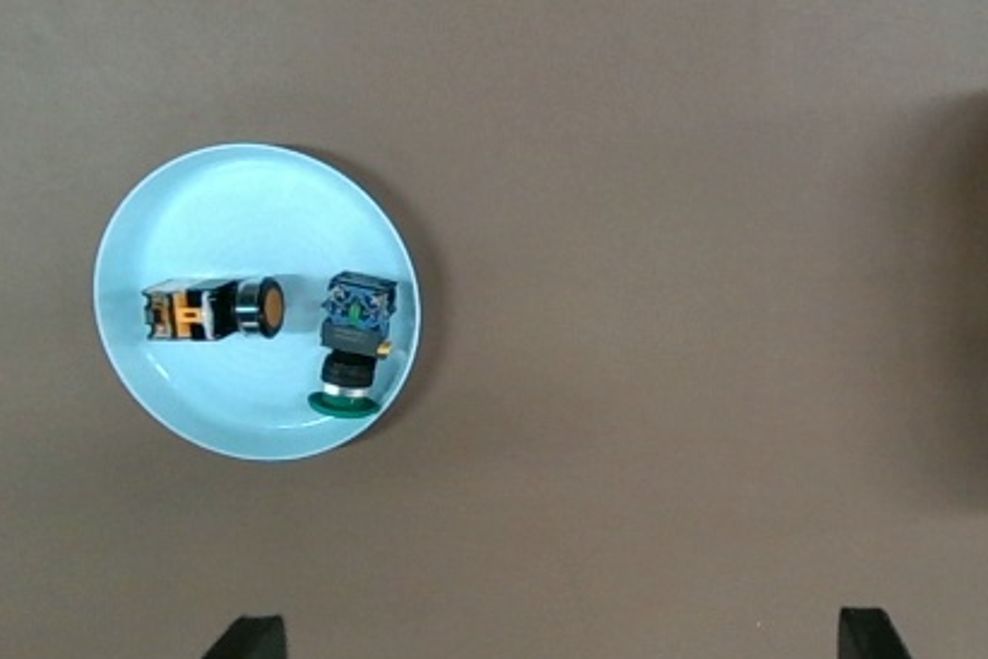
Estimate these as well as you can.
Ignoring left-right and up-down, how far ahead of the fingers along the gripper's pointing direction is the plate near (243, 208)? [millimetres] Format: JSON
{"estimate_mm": 374}
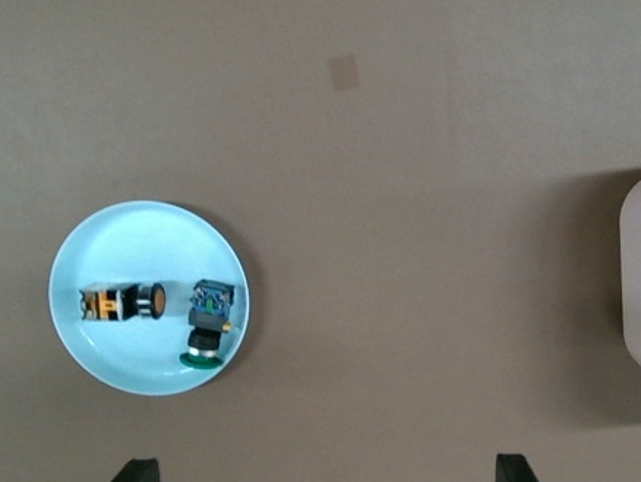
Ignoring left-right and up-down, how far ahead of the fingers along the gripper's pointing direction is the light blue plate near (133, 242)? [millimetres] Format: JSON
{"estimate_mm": 373}
